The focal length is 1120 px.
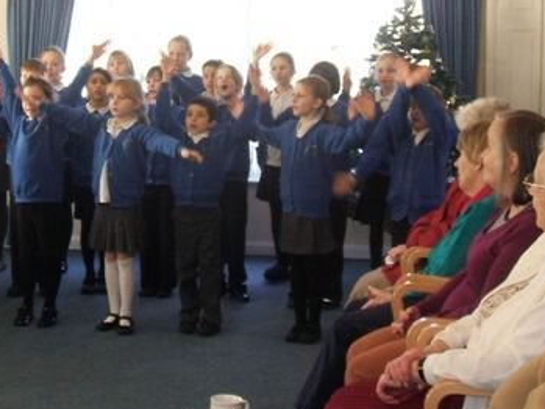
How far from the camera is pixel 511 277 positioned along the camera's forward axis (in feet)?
10.3

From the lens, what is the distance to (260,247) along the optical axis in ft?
29.2

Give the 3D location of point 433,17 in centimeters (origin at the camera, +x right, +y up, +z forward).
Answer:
(123, 143, 867)

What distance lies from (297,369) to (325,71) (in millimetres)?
2337

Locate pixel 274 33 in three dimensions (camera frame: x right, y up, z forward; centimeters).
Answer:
(1, 135, 884)

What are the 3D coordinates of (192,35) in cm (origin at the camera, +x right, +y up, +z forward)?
(-64, 136, 892)

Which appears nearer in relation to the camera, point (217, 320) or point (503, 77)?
point (217, 320)

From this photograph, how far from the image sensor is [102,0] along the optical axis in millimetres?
8988

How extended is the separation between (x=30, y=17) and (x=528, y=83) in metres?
3.94

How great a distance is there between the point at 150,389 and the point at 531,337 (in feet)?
8.39

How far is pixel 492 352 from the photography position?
2.71 metres

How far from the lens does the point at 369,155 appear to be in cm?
621

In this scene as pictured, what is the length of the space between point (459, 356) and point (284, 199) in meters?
2.99

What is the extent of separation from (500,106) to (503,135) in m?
0.78

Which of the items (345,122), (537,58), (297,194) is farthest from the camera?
(537,58)

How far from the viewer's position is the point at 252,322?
6245mm

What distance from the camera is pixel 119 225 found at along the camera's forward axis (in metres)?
5.82

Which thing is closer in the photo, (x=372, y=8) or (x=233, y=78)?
(x=233, y=78)

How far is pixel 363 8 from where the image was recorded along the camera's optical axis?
8810 millimetres

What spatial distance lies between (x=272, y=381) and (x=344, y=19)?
14.6ft

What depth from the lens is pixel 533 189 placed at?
2816 mm

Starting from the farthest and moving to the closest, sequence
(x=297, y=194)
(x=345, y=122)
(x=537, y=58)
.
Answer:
(x=537, y=58) → (x=345, y=122) → (x=297, y=194)

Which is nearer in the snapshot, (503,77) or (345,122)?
(345,122)
